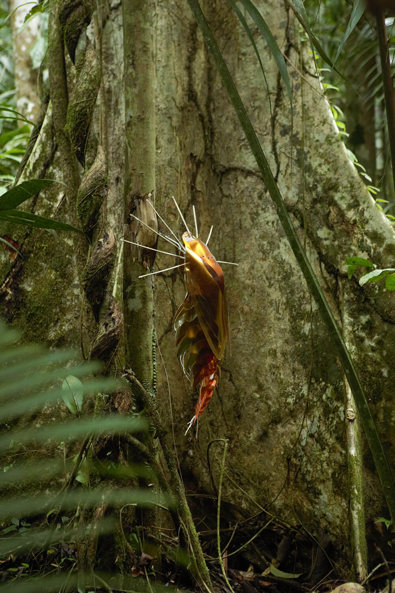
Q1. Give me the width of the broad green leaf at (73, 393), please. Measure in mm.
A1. Approximately 58 millimeters.

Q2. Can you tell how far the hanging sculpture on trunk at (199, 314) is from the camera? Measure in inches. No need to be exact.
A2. That's 78 inches.

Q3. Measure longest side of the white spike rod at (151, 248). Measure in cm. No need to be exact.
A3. Around 19 centimeters, longest side.

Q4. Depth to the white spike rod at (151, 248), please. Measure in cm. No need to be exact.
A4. 201 centimeters.

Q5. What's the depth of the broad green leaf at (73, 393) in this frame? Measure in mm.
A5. 1907 millimeters.

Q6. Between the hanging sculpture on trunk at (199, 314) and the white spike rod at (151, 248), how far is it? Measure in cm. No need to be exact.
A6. It's about 24 centimeters.

